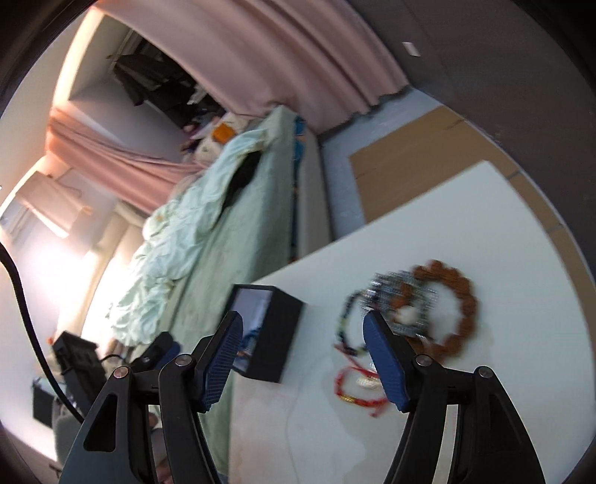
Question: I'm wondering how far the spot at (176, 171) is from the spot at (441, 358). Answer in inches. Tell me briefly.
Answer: Measured point to point, the spot at (441, 358) and the spot at (176, 171) are 81.0 in apart.

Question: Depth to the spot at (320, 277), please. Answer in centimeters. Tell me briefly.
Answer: Looking through the camera, the spot at (320, 277) is about 30.0 cm away.

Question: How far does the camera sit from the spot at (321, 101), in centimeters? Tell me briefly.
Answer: The camera is separated from the spot at (321, 101) by 124.8 cm.

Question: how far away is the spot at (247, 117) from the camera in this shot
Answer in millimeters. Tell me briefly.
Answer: The range from the camera to the spot at (247, 117) is 1233 mm.

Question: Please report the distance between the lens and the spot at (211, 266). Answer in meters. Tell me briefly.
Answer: Seen from the camera, the spot at (211, 266) lies at a depth of 0.596 m.

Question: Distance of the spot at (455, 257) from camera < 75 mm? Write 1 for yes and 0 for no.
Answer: 0

